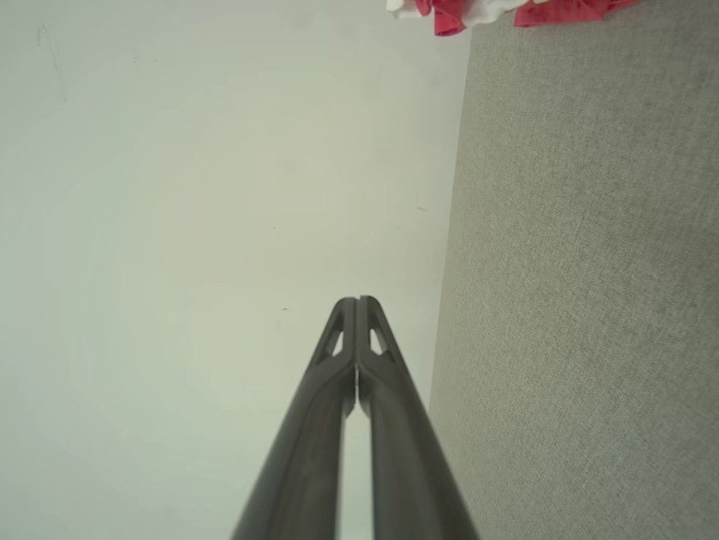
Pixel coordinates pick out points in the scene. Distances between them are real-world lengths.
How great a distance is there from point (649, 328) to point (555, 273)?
0.229 ft

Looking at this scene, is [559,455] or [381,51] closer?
[559,455]

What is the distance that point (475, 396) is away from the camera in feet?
1.137

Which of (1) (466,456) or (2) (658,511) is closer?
(2) (658,511)

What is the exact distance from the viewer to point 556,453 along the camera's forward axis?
0.698 ft

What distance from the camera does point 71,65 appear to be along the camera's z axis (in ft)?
1.486

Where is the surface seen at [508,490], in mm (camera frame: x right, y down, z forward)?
(118, 175, 273)

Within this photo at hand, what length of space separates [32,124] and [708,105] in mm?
645

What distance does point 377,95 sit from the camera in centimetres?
49.5

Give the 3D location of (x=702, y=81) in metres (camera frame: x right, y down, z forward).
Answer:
(0.124, -0.069, 0.129)

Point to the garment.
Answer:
(490, 11)

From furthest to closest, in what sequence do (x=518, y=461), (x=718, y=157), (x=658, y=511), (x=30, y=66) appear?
(x=30, y=66) → (x=518, y=461) → (x=658, y=511) → (x=718, y=157)

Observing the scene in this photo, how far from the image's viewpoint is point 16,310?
52.8 cm

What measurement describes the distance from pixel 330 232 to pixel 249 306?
0.166 m

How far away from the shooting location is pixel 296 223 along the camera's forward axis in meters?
0.530

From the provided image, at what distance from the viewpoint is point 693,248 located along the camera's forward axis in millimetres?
133

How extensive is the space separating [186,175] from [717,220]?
0.528 m

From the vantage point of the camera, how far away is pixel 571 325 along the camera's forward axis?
0.201m
